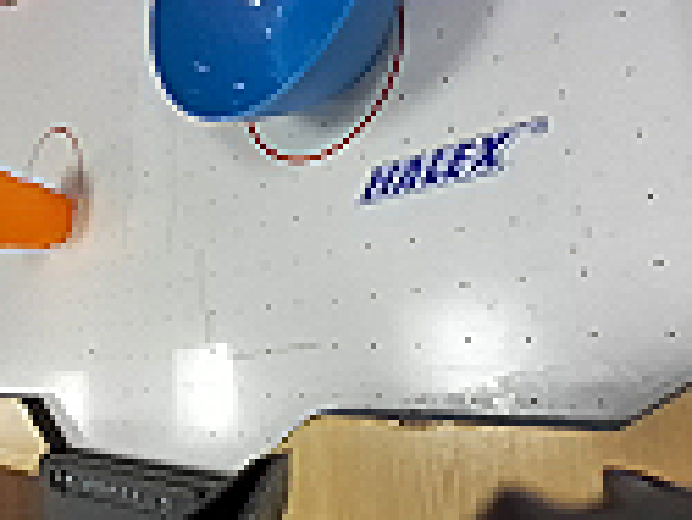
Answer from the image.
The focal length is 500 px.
Of the spot at (584, 401) and the spot at (8, 218), the more distant from the viewpoint is the spot at (8, 218).
The range from the camera to the spot at (451, 58) is 24.4 cm.
The spot at (19, 307) is farther from the camera than the spot at (451, 445) by 33.6 cm.
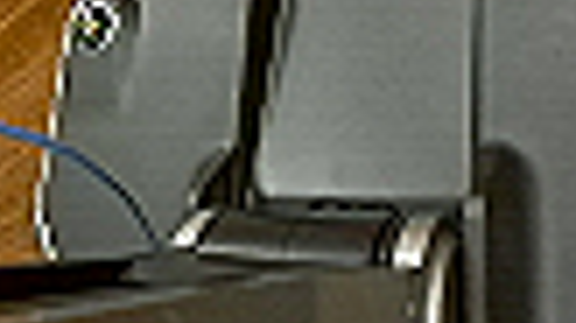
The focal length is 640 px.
Of the spot at (52, 186) and the spot at (467, 214), the more distant from the viewpoint is the spot at (52, 186).
The range from the camera to the spot at (284, 263) is 36.5 cm.
The spot at (291, 122) is farther from the camera than the spot at (565, 277) by 13.6 cm.
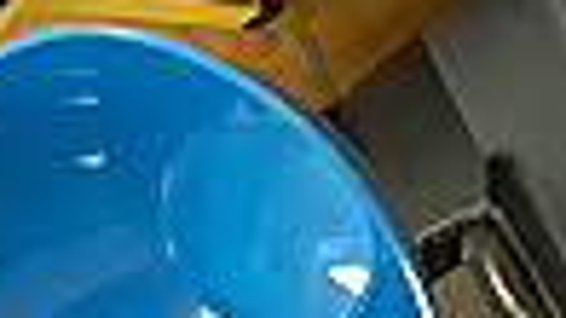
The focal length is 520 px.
Of the spot at (210, 153) and the spot at (459, 216), the more distant from the viewpoint is the spot at (459, 216).
The range from the camera to the spot at (488, 222) is 49.9 cm.
The spot at (516, 182) is farther from the camera than the spot at (77, 60) by 36.3 cm.
